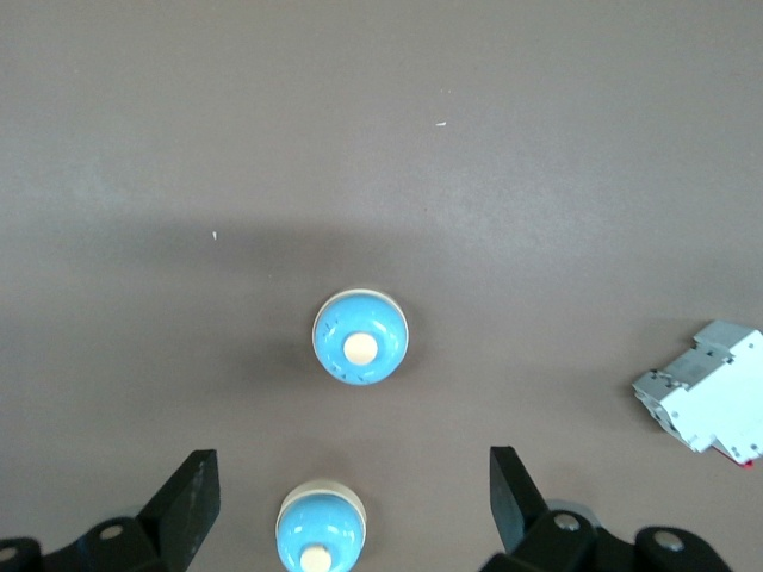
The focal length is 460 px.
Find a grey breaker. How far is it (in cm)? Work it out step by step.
Position in the image: (705, 400)
Edge pixels: (697, 334), (697, 452)
Size in pixels = 452 - 334 = 118 px
Actual size ≈ 7.7 cm
Depth = focal length × actual size / size in pixels = 460 × 7.7 / 118 = 30.0 cm
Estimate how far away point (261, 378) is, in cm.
32.1
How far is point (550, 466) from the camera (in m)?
0.326
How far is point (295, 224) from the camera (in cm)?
30.8
